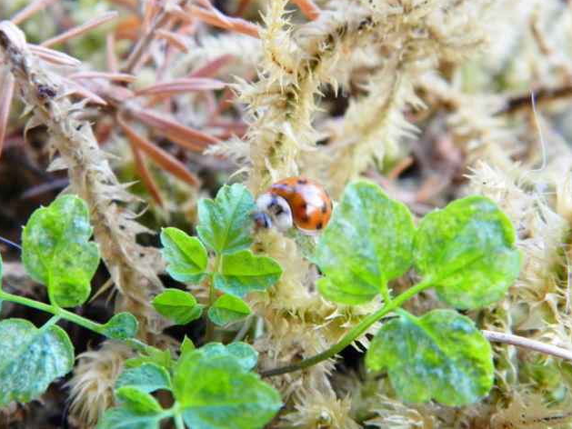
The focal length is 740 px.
(1) Say the depth of the orange beetle shell at (305, 202). I need it in cm. Digits only.
Solution: 6.6
(2) which is deeper the spot at pixel (35, 141) or the green leaflet at (434, 358)
Solution: spot at pixel (35, 141)
(3) The spot at pixel (469, 21) nearer to the lens than the spot at pixel (471, 211)? Yes or no?
Solution: no
(4) Determine whether the thin green stem at (351, 334) is located at a distance greater than 4 centimetres from the camera. Yes or no?
Solution: yes
